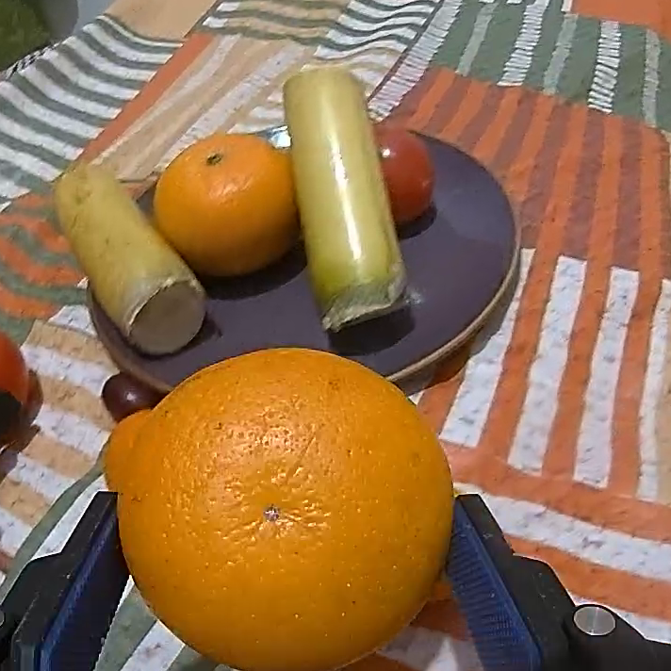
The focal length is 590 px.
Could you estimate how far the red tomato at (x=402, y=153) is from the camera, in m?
0.24
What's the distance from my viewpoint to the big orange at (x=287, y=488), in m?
0.10
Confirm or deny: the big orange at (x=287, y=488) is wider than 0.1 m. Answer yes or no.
No.
